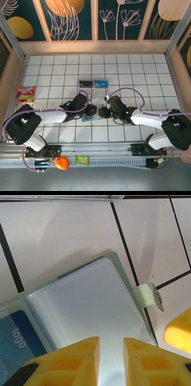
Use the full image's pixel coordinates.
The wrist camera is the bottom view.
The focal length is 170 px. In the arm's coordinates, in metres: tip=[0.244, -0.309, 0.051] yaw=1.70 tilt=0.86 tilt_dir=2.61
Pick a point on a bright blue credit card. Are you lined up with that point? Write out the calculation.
Bright blue credit card: at (1, 339)
Spot straight below the gripper: (83, 338)
Error right in the picture ≈ -0.050 m
Error up in the picture ≈ 0.003 m
Picture right, in the arm's axes = (cos(yaw), sin(yaw)) = (cos(1.70), sin(1.70)) = (-0.129, 0.992)
Picture up, in the arm's axes = (-sin(yaw), cos(yaw)) = (-0.992, -0.129)
Move = error right × picture right + error up × picture up = -0.050 × (-0.129, 0.992) + 0.003 × (-0.992, -0.129) = (0.003, -0.050) m
Target = tip + move = (0.244, -0.309) + (0.003, -0.050) = (0.247, -0.359) m
Length of the move = √(0.003² + (-0.050)²) = 0.050 m
Lined up (within 0.02 m)? 0.050 ≥ 0.02, so no
